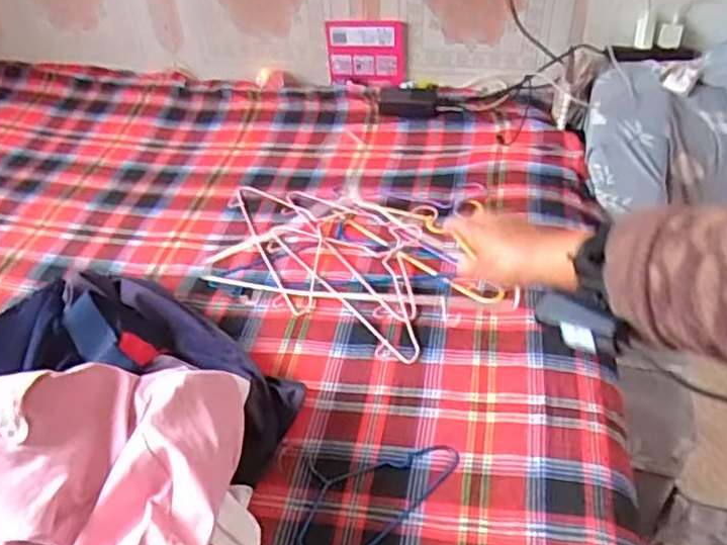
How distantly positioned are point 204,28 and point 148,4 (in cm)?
13.3

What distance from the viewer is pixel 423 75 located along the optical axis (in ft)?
5.028

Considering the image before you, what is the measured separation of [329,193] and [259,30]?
20.66 inches

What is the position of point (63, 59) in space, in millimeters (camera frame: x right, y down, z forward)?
(-755, -537, 1658)

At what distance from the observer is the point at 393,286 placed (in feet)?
3.528

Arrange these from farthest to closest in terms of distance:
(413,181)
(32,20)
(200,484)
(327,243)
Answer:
(32,20) > (413,181) > (327,243) > (200,484)

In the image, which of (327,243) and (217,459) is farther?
(327,243)

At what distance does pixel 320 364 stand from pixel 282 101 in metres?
0.761

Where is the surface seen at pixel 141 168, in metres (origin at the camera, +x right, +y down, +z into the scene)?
(-0.463, -0.217, 1.381)

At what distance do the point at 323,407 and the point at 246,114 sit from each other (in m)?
0.826

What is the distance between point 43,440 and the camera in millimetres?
687

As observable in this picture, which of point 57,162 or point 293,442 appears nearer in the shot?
point 293,442

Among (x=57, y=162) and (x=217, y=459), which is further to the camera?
(x=57, y=162)

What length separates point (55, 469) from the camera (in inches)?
26.56

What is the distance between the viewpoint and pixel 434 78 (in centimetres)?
154.2

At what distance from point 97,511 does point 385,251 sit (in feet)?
2.025

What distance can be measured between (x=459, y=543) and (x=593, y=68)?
0.983 m

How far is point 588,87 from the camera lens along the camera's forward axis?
1.343 metres

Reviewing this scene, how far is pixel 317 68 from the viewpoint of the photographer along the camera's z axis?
1.537 meters

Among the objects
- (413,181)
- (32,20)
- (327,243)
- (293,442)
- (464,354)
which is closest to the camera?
(293,442)

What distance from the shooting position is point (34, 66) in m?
1.647

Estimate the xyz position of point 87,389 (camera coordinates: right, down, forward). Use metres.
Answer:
(-0.303, 0.128, 0.737)

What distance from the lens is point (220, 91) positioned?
5.076 feet
